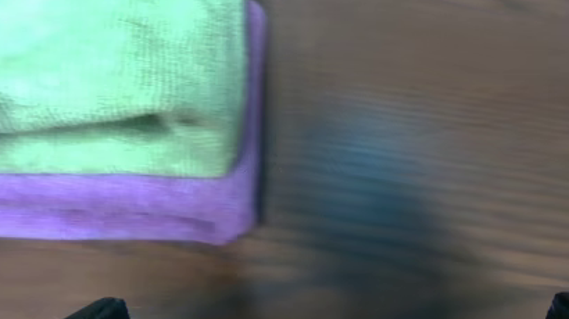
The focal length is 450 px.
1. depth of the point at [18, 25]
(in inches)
5.7
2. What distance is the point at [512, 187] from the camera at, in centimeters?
21.0
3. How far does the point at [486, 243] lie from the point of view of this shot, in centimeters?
19.5
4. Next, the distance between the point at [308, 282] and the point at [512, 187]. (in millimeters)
111
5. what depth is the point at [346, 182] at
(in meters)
0.208
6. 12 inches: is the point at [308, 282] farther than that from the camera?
no
